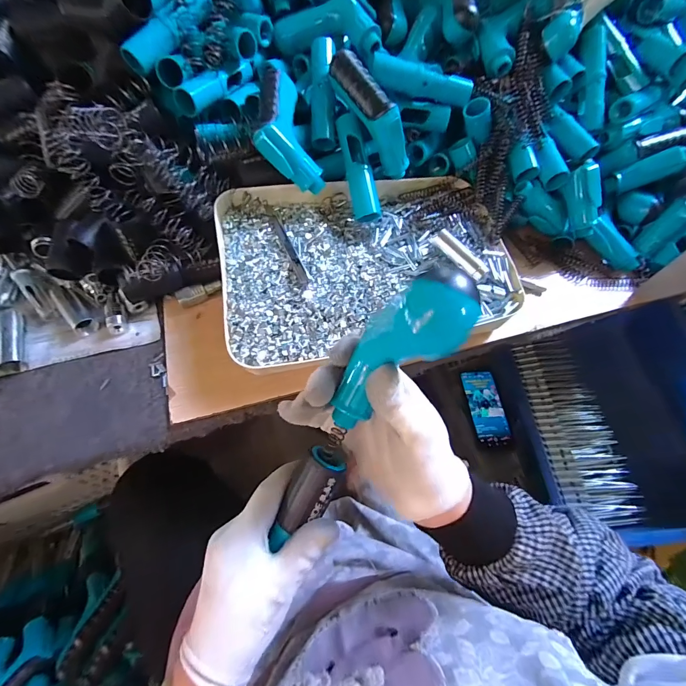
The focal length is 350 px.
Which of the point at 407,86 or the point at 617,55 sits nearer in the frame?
the point at 407,86

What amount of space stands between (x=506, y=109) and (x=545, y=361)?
1.442 ft

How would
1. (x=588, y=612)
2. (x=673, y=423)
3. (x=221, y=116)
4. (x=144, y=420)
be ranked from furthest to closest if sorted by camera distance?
(x=673, y=423) > (x=221, y=116) > (x=144, y=420) > (x=588, y=612)

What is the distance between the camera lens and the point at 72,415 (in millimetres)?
351

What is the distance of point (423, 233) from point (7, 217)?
48.5cm

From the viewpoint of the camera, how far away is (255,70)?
0.450 m

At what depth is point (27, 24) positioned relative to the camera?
16.00 inches

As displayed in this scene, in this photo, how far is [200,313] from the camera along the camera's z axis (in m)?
0.414

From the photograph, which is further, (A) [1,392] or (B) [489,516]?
(A) [1,392]

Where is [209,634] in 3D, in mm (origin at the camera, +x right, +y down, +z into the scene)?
(-89, 195, 232)

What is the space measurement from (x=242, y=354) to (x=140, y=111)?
0.970 feet

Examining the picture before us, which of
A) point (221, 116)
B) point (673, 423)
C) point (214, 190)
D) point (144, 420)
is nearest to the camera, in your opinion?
point (144, 420)

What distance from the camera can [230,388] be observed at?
0.372 meters

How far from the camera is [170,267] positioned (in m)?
0.390

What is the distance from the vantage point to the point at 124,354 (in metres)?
0.390

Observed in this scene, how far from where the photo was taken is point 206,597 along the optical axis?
24.4 centimetres

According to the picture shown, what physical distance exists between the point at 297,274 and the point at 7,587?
0.888 meters

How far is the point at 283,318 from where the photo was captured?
35.2cm

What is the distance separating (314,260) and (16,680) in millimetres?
779

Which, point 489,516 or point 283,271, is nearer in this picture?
point 489,516

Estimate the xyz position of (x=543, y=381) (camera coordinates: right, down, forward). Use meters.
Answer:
(0.373, 0.071, 0.646)

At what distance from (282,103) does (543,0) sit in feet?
1.219

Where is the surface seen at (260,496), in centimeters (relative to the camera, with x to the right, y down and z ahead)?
(-6.3, 11.7, 26.4)
